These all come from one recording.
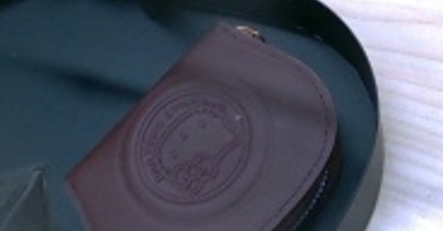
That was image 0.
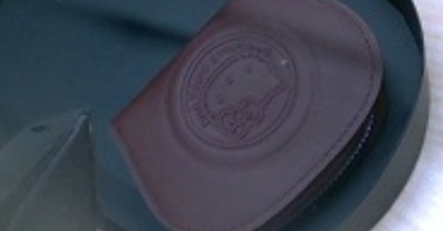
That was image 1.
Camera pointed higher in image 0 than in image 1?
yes
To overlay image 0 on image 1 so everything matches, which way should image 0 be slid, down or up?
up
